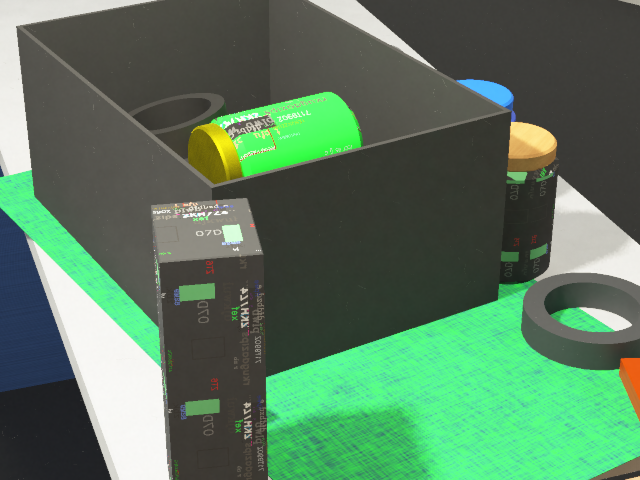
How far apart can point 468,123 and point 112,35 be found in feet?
1.31

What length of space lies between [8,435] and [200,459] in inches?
62.23

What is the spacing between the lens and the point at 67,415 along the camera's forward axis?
7.941 ft

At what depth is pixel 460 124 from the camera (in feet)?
3.44

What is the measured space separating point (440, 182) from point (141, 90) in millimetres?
386

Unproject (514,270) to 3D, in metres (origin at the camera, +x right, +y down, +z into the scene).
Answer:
(0.163, 0.026, 1.161)

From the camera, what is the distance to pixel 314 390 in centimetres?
103.6

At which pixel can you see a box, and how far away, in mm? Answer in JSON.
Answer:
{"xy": [211, 339], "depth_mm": 828}

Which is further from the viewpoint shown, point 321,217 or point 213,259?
point 321,217

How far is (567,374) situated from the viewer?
105.6 cm

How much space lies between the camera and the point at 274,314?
1030 mm

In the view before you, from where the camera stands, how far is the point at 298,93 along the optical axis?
1.35 m

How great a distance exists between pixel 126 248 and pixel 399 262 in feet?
0.74

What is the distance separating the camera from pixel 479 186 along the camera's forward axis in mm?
1086

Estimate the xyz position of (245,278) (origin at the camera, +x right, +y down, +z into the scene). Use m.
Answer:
(-0.044, 0.023, 0.812)

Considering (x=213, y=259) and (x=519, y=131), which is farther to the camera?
(x=519, y=131)

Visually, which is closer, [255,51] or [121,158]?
[121,158]

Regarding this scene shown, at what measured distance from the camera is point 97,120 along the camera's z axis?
43.93 inches
